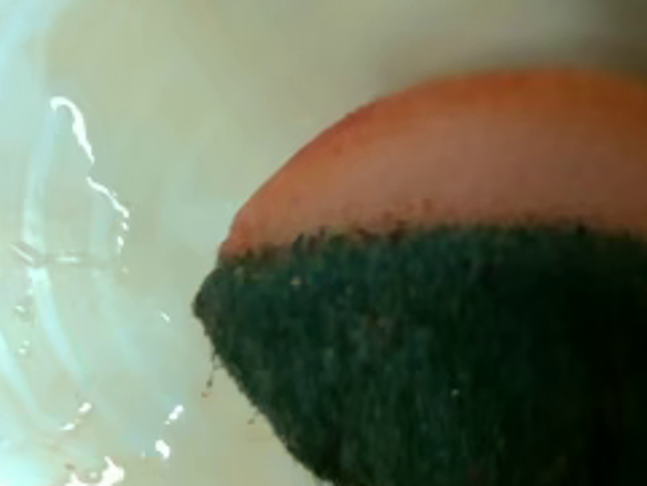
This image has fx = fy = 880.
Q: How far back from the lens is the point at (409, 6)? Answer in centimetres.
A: Approx. 8.8 cm.
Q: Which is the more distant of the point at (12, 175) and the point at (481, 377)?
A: The point at (12, 175).
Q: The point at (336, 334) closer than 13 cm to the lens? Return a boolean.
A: True
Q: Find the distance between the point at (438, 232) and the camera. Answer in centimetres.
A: Approx. 7.0 cm.
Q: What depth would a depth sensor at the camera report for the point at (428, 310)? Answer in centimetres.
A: Approx. 6.9 cm.
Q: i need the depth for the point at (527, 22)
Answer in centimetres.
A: Approx. 8.7 cm.
